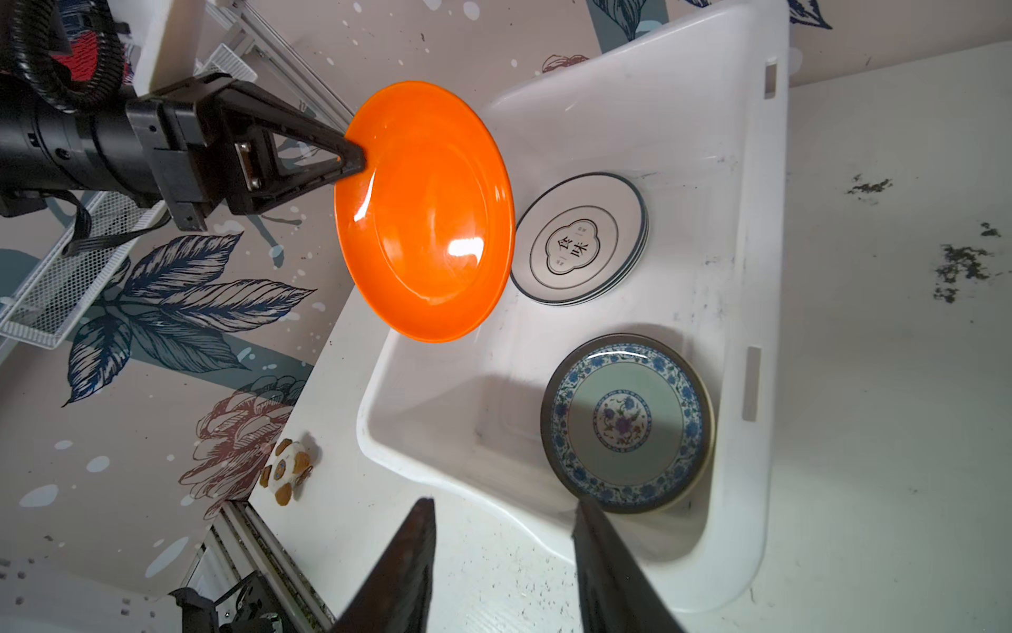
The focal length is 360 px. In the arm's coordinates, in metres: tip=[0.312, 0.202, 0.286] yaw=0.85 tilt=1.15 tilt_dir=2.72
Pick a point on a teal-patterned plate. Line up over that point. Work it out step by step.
Teal-patterned plate: pixel (627, 412)
Spot straight below the gripper: (682, 547)
Gap right in the picture ~ -0.018 m
Gap up in the picture ~ 0.102 m
Picture right, in the arm's axes = (cos(yaw), sin(yaw)) = (cos(0.85), sin(0.85)) = (0.660, 0.751)
Picture up, in the arm's axes = (-sin(yaw), cos(yaw)) = (-0.751, 0.660)
Move = gap right * picture right + gap up * picture up = -0.018 * (0.660, 0.751) + 0.102 * (-0.751, 0.660) = (-0.088, 0.054) m
Target = tip + move = (0.312, 0.202) + (-0.088, 0.054) = (0.224, 0.256) m
Length of the move = sqrt((-0.088)**2 + 0.054**2) = 0.103 m
Lined up to begin with (within 0.02 m)? 0.103 >= 0.02, so no
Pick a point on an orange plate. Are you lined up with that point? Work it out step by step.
Orange plate: pixel (423, 214)
Spot straight below the gripper: (682, 547)
Gap right in the picture ~ -0.076 m
Gap up in the picture ~ 0.176 m
Picture right, in the arm's axes = (cos(yaw), sin(yaw)) = (cos(0.85), sin(0.85)) = (0.660, 0.751)
Picture up, in the arm's axes = (-sin(yaw), cos(yaw)) = (-0.751, 0.660)
Move = gap right * picture right + gap up * picture up = -0.076 * (0.660, 0.751) + 0.176 * (-0.751, 0.660) = (-0.182, 0.059) m
Target = tip + move = (0.312, 0.202) + (-0.182, 0.059) = (0.130, 0.261) m
Length of the move = sqrt((-0.182)**2 + 0.059**2) = 0.191 m
Lined up (within 0.02 m)? 0.191 >= 0.02, so no
